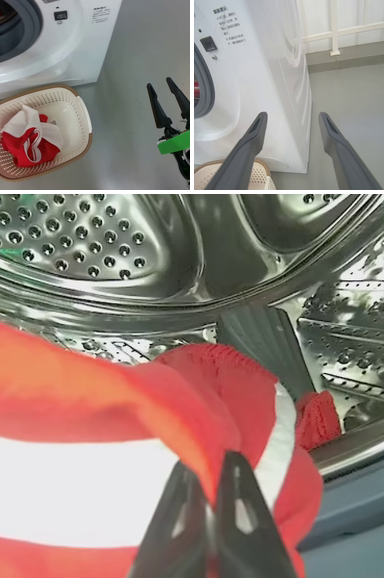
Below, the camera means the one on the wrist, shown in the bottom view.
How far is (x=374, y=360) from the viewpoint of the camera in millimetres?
322

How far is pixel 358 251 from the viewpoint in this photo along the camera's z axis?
38.9 cm

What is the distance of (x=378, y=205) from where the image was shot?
1.221 ft

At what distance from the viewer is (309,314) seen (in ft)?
1.289

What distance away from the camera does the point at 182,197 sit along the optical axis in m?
0.385

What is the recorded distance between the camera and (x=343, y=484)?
173mm

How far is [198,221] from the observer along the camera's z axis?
0.397 metres
